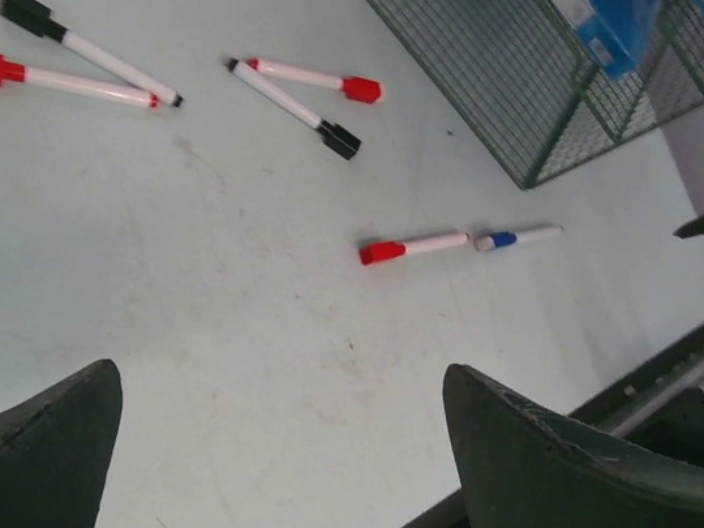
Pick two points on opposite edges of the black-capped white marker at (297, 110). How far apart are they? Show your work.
Physical size ≈ 10.3 cm
Endpoints: (230, 61), (356, 152)
Size in the image = sqrt((356 - 230)^2 + (152 - 61)^2) = 155 px
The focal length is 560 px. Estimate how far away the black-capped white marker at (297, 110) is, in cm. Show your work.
Distance = focal length * physical size / size in the image = 560 * 10.3 / 155 = 37.2 cm
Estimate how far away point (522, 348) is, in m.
0.45
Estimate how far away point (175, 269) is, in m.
0.32
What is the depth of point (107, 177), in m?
0.31
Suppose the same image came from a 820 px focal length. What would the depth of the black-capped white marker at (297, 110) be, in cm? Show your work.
Distance = focal length * physical size / size in the image = 820 * 10.3 / 155 = 54.5 cm
